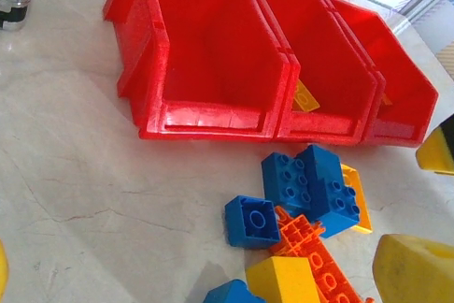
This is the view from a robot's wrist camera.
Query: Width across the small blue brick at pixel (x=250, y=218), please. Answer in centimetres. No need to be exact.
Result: The small blue brick at pixel (x=250, y=218): about 4 centimetres.
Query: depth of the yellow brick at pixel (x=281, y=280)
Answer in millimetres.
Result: 232 millimetres.
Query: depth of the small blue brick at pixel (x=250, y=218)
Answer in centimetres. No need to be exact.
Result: Somewhere near 27 centimetres.
